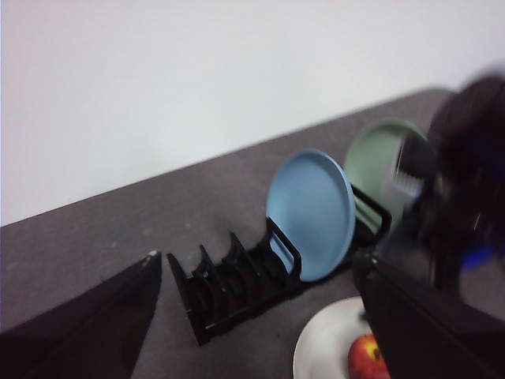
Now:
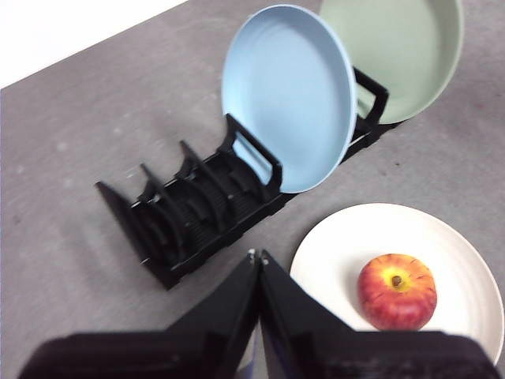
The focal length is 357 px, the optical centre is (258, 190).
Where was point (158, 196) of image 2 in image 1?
[207, 272]
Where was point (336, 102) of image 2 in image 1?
[342, 214]
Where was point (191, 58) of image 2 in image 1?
[251, 181]
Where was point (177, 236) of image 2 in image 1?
[215, 303]
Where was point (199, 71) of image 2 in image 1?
[255, 190]
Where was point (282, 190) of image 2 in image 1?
[300, 279]
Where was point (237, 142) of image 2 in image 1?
[273, 240]
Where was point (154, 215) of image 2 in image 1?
[201, 286]
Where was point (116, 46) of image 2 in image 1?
[199, 169]
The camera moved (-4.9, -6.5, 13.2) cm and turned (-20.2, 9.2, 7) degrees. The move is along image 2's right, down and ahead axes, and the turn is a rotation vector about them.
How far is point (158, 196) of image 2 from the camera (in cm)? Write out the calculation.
Match in image 1: (207, 272)
Lens distortion: small
Without the rotation = (207, 272) rotated by (20.2, -9.2, -7) degrees = (151, 154)
Disparity in y = 154 - 196 = -42 px
Pixels from centre = 154 - 190 = -36 px
Depth = (focal length * move down - pixels from centre * move ahead) / disparity = (357 * (-6.5) - (-36) * 13.2) / (-42) = (-2320.5 - (-475.2)) / (-42) = -1845.3 / (-42) = 43.9 cm
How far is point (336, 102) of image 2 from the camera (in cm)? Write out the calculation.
Match in image 1: (342, 214)
Lens distortion: small
Without the rotation = (342, 214) rotated by (20.2, -9.2, -7) degrees = (280, 79)
Disparity in x = 280 - 336 = -56 px
Pixels from centre = 280 - 258 = 22 px
Depth = (focal length * move right - pixels from centre * move ahead) / disparity = (357 * (-4.9) - 22 * 13.2) / (-56) = (-1749.3 - 290.4) / (-56) = -2039.7 / (-56) = 36.4 cm
